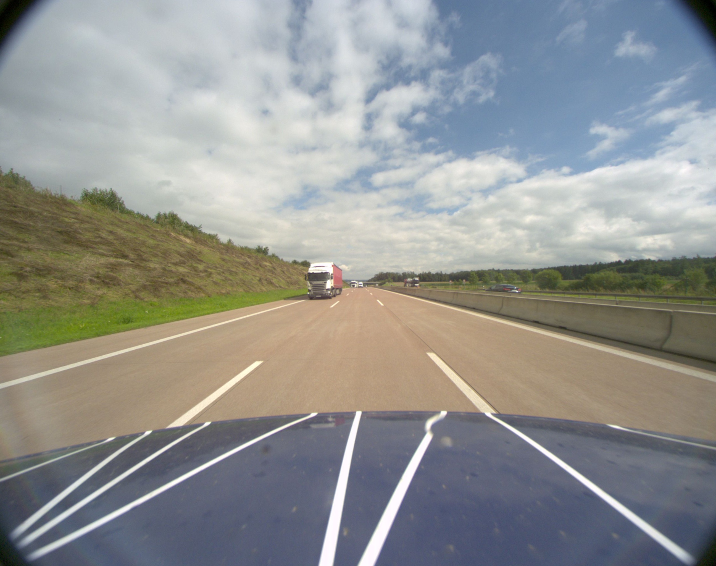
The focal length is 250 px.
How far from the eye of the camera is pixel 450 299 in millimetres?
17587

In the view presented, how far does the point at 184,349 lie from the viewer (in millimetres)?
6943

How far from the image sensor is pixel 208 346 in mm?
7194

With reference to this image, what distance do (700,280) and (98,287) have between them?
96601 millimetres

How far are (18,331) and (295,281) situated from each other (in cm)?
5035

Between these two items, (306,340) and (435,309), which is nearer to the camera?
(306,340)

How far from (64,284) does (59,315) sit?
10.3 feet

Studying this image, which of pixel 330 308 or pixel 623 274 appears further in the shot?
pixel 623 274

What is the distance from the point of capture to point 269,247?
7992 cm

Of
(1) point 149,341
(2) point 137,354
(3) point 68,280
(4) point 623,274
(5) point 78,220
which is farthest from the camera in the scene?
(4) point 623,274

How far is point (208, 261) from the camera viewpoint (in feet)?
106

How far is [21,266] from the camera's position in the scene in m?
12.4

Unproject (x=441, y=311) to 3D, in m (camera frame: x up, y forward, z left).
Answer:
(-1.38, 13.33, -4.37)

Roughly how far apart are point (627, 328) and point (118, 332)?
1569cm

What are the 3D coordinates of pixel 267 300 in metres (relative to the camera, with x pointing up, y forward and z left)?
(-1.67, 28.67, 10.51)

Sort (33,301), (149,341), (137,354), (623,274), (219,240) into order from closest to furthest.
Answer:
(137,354) < (149,341) < (33,301) < (219,240) < (623,274)

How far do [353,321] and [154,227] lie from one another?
34528 mm

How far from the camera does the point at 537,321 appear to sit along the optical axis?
8.63 m

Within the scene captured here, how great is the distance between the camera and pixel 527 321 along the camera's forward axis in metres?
9.07

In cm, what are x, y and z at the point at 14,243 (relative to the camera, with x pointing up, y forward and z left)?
(230, 1376, 1890)

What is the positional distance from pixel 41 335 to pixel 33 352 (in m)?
3.90

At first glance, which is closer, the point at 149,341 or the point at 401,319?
the point at 149,341

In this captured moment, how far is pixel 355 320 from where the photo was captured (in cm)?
1114
